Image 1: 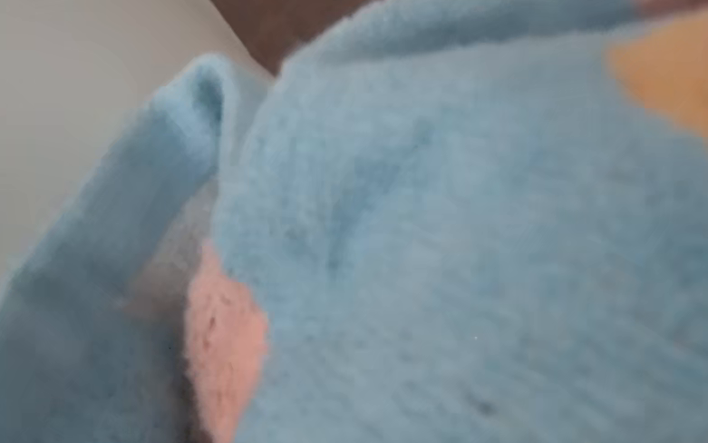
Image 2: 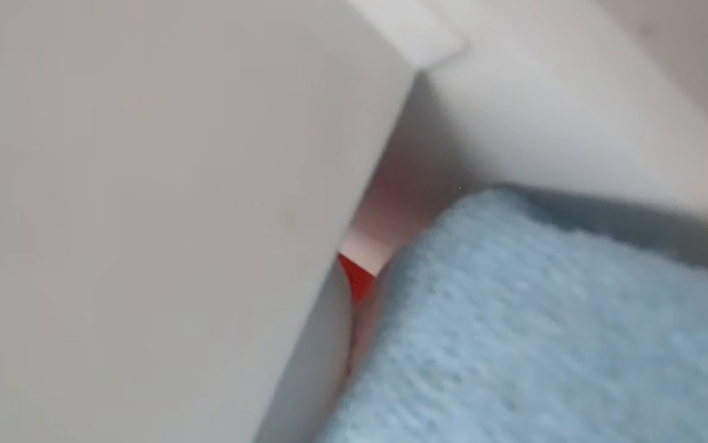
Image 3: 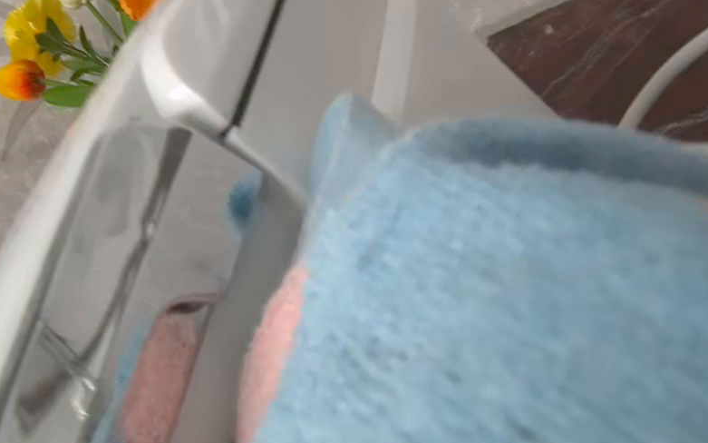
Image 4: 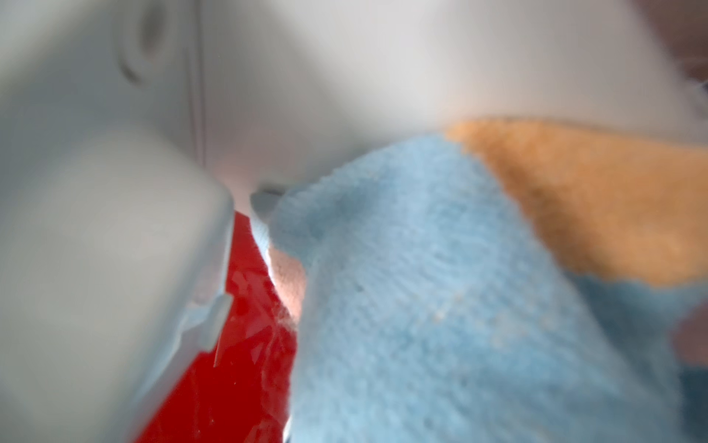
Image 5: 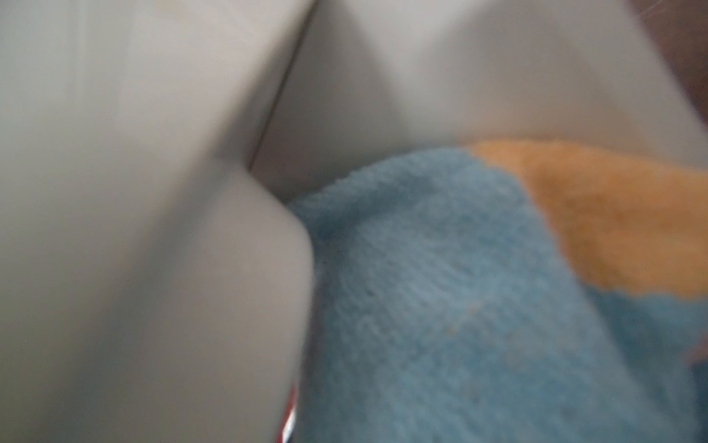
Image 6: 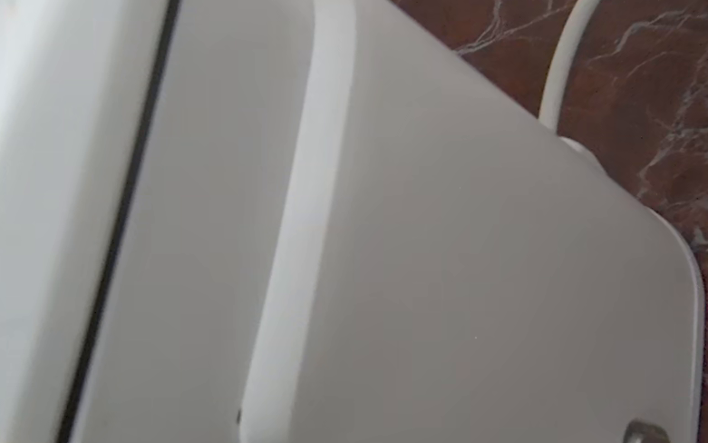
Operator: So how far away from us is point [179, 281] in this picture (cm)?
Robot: 8.9 cm
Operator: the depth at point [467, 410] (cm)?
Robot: 13.1 cm
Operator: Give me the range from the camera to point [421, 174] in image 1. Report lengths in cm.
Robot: 6.5 cm
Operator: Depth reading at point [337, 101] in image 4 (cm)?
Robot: 5.5 cm
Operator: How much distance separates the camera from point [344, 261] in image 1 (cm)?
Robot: 6.6 cm
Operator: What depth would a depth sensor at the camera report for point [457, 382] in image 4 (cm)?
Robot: 5.9 cm
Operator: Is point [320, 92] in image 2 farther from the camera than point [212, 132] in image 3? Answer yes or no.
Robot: no
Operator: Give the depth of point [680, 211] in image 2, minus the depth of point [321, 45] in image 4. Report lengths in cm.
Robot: 2.3 cm
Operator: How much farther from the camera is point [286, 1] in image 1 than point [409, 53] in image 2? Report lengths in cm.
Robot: 12.9 cm
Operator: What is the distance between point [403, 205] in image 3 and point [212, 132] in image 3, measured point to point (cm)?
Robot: 5.7 cm
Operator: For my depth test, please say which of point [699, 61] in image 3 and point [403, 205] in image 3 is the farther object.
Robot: point [699, 61] in image 3
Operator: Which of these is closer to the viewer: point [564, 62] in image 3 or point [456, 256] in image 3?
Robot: point [456, 256] in image 3
